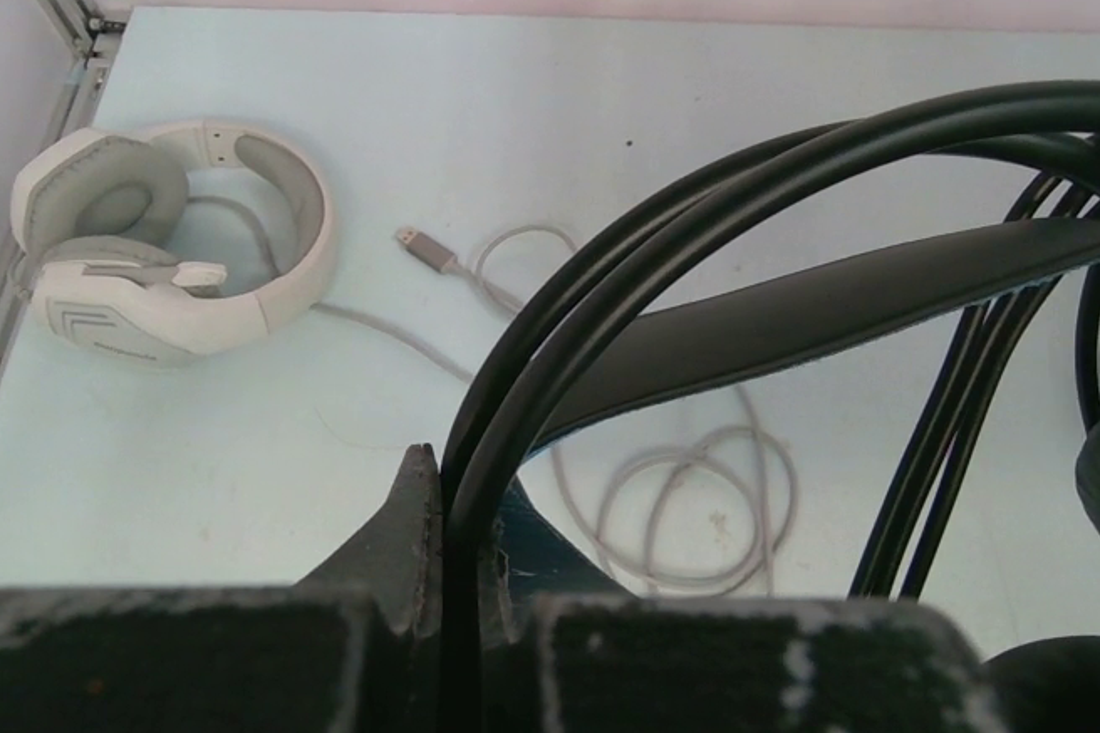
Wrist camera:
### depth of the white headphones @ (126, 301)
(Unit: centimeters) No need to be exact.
43

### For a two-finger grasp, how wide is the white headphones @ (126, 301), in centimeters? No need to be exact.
20

